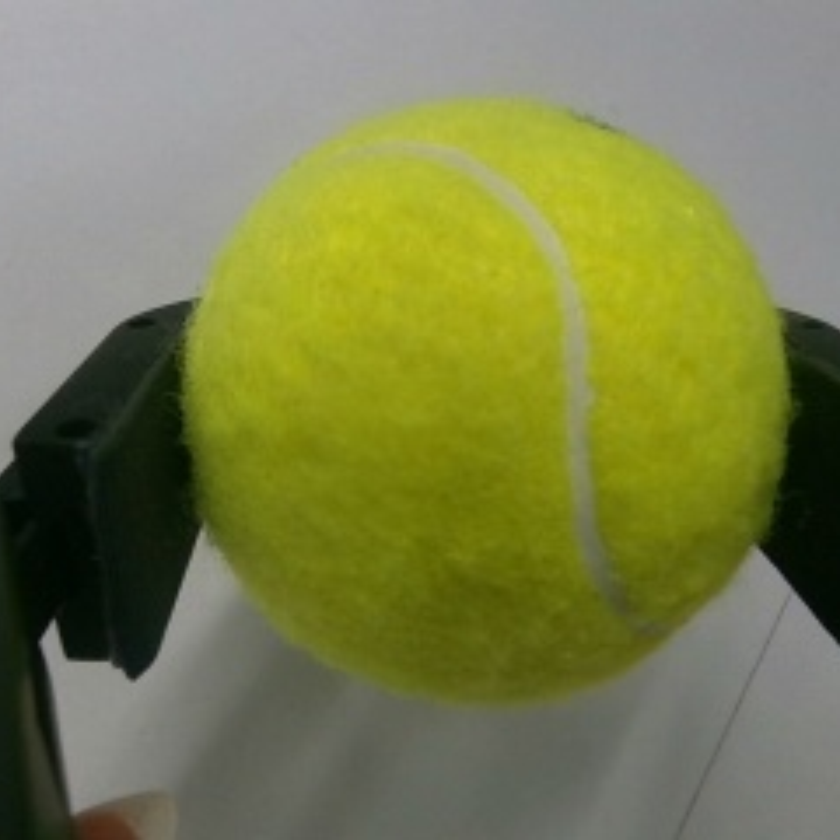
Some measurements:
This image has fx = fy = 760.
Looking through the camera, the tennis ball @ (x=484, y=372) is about 7 cm away.
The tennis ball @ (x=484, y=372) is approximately 7 cm in width.
